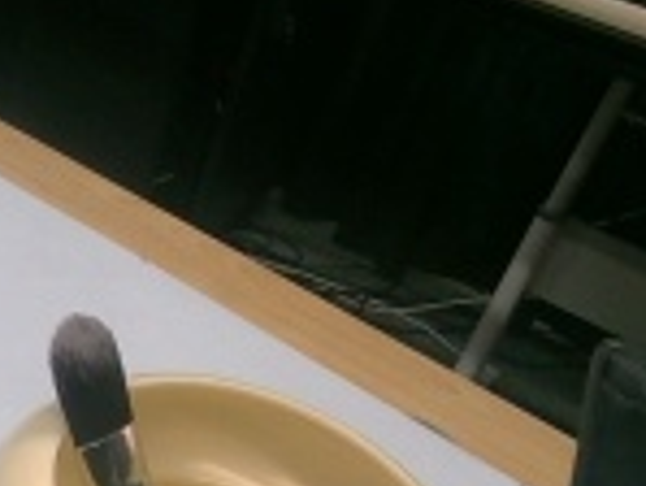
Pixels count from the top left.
[INFO] brush in view: True.
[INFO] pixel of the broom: No broom visible.
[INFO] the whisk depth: No whisk in view.
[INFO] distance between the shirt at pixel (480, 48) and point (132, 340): No shirt in view.
